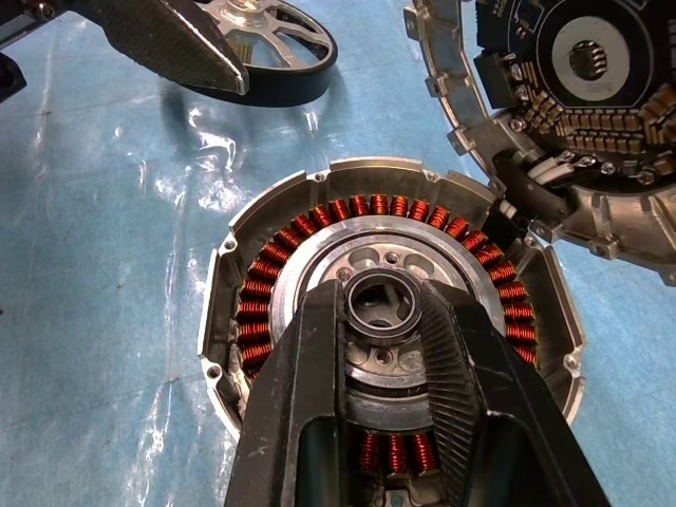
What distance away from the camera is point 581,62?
82 mm

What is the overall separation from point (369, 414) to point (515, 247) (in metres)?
0.06

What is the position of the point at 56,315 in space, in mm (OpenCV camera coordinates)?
(-92, 20, 138)

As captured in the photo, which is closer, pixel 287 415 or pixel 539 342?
pixel 287 415

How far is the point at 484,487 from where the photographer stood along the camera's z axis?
64mm

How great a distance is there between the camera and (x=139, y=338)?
134 millimetres

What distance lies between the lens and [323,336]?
0.243 ft

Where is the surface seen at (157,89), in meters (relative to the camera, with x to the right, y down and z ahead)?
(-0.083, -0.078, 0.196)

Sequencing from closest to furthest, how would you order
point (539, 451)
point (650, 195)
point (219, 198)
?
point (539, 451) < point (650, 195) < point (219, 198)

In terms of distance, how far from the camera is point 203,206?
161 millimetres

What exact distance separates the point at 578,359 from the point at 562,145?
0.165 feet

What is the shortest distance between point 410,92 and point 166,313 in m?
0.15

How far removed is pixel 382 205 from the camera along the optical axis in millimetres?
127

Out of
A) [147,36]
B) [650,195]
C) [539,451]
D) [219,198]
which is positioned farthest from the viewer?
[219,198]

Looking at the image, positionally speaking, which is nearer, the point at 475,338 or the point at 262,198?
the point at 475,338

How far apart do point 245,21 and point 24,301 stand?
5.35 inches

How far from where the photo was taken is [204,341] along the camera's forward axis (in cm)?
9.6

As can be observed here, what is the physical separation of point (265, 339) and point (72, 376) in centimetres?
7.0

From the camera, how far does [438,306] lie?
8.6 cm

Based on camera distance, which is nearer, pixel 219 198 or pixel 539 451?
pixel 539 451

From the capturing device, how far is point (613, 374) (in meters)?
0.13

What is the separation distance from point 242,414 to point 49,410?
0.223 feet

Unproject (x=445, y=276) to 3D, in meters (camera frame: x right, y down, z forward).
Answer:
(0.030, 0.006, 0.112)
